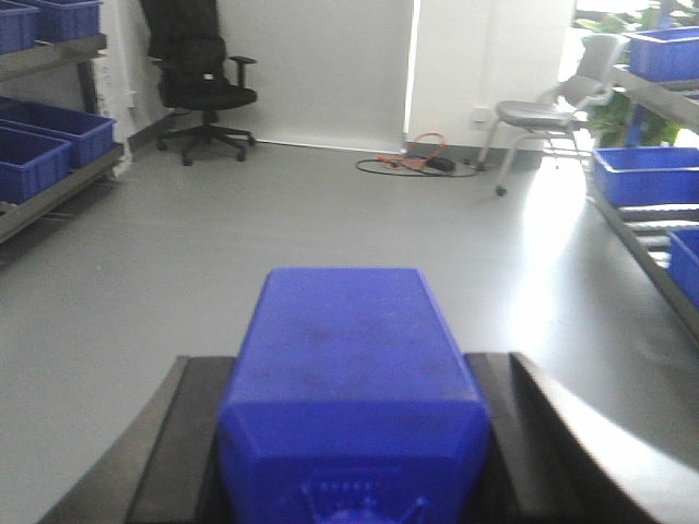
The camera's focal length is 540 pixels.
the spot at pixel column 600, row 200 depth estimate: 2.45 m
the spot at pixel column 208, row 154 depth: 3.46 m
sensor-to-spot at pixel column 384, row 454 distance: 0.08 m
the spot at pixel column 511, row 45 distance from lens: 3.26 m
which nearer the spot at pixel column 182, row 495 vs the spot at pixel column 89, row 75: the spot at pixel column 182, row 495
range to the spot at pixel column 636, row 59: 2.29 m
